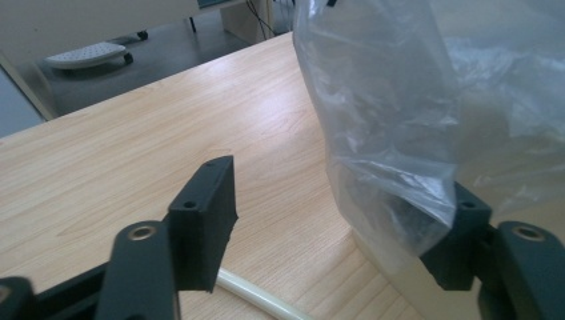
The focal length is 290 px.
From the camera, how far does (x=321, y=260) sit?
7.97 inches

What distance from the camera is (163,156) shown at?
0.285 meters

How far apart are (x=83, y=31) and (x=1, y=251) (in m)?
1.222

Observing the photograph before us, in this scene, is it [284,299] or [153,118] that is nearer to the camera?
[284,299]

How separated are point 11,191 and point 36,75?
1.501 m

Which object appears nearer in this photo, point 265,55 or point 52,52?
point 265,55

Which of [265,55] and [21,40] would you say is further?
[21,40]

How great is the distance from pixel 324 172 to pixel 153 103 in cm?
23.1

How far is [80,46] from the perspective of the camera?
3.798 feet

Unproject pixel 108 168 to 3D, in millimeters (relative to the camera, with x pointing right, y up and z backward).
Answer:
(-169, -9, -278)

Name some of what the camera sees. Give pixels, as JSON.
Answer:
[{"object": "bag", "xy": [379, 120]}]

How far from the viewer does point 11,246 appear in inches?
8.75

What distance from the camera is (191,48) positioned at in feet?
5.907

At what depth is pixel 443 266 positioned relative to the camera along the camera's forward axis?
0.074 meters

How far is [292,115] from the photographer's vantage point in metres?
0.323

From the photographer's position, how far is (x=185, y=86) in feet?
1.243

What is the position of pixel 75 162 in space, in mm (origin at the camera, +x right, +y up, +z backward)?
(-207, -2, -286)

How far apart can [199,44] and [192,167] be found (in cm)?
178.7
